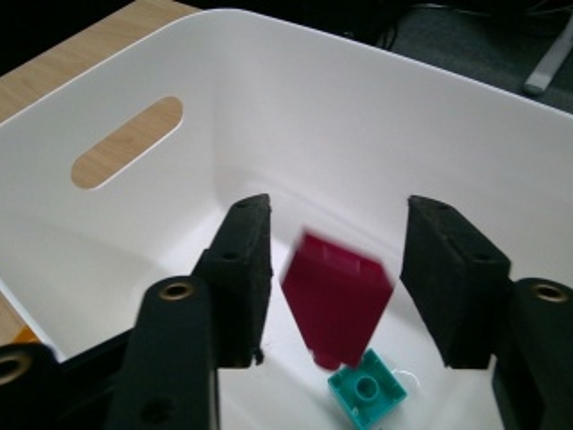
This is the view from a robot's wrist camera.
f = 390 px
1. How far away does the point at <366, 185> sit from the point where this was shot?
approximately 10.3 inches
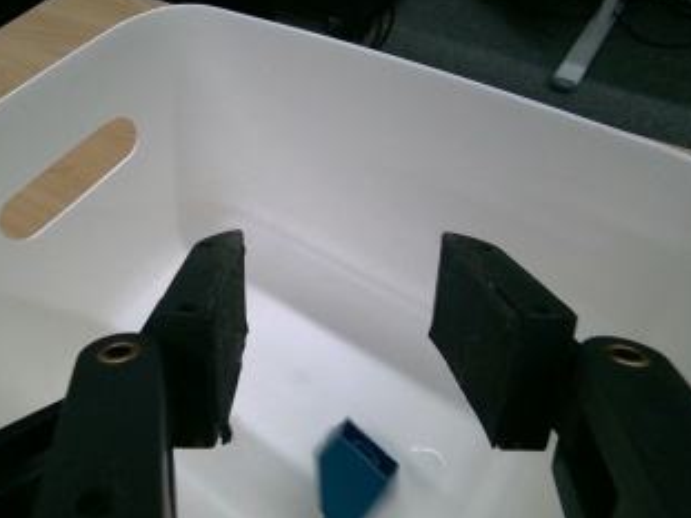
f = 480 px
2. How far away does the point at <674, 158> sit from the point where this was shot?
approximately 6.3 inches
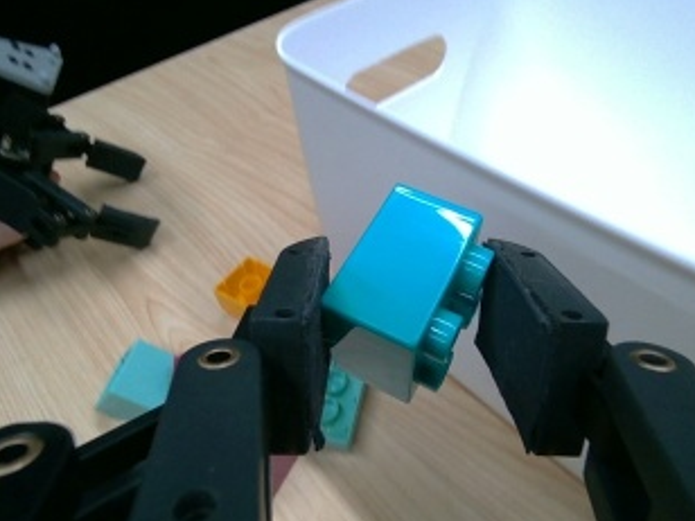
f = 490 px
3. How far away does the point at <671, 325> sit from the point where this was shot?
approximately 4.7 inches
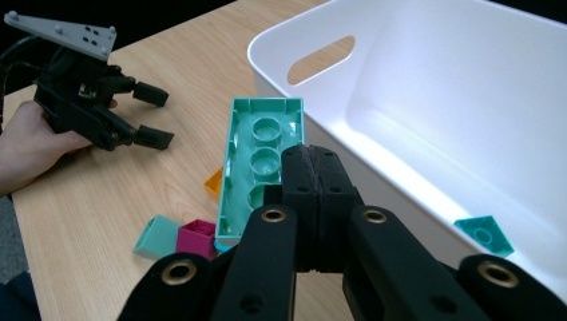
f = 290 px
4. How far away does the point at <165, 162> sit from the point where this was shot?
approximately 13.2 inches
